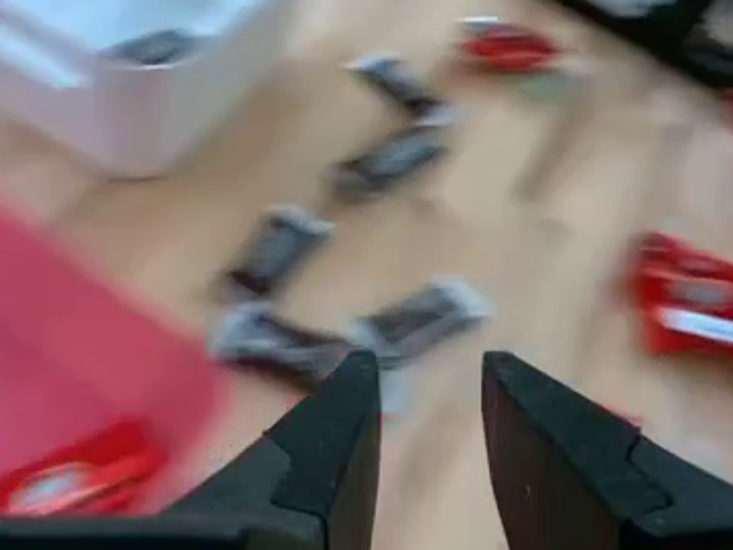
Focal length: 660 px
The white basket at (114, 15) is how far from the camera?
A. 5.0 in B. 16.4 in C. 9.1 in
Answer: B
The spot at (455, 366) is how far from the camera?
A. 28.6 in B. 13.3 in C. 61.7 in D. 133.1 in
Answer: B
The spot at (76, 453) is how far from the camera?
A. 16.9 in B. 9.9 in C. 29.0 in
Answer: B
The spot at (262, 344) is how far from the camera?
A. 11.9 in B. 21.5 in C. 38.6 in
Answer: A
The spot at (338, 417) is how far from the camera?
A. 3.1 in B. 4.7 in
Answer: A
The spot at (297, 473) is how far from the camera?
A. 0.8 in B. 4.7 in C. 2.6 in D. 1.4 in
Answer: C
What's the distance between the white basket at (114, 15) and the spot at (455, 366)?
A. 5.8 in B. 12.1 in
Answer: B
